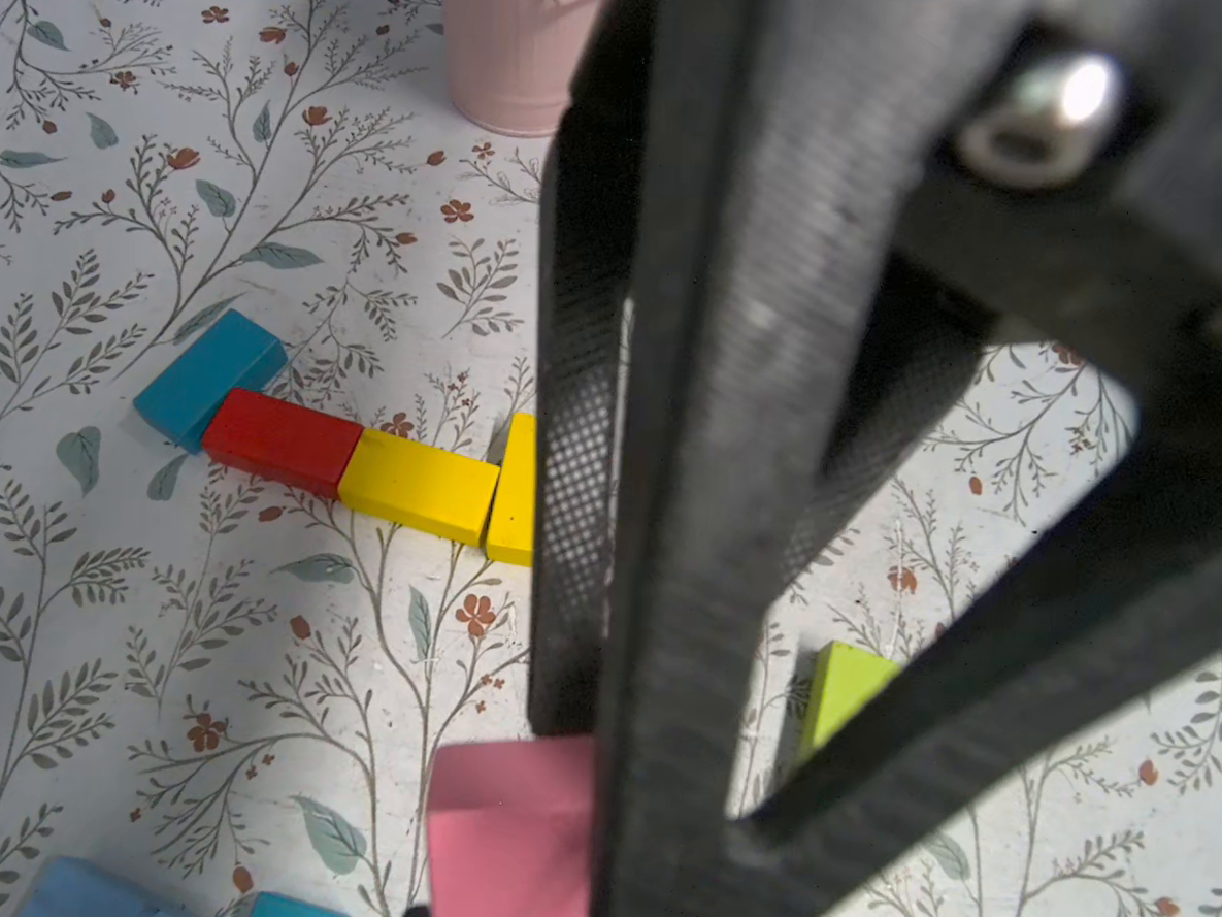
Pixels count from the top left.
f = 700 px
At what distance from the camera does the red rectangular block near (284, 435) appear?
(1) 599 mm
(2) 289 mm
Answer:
(2)
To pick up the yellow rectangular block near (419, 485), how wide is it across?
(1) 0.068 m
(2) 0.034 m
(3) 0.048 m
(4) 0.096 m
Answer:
(2)
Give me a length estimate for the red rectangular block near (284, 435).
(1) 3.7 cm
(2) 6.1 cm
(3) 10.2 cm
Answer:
(2)
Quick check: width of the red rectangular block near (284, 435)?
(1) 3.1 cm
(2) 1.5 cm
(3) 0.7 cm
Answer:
(1)
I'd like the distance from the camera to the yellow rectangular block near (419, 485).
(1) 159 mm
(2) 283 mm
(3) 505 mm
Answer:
(2)
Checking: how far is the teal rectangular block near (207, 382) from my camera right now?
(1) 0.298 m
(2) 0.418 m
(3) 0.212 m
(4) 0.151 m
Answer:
(1)
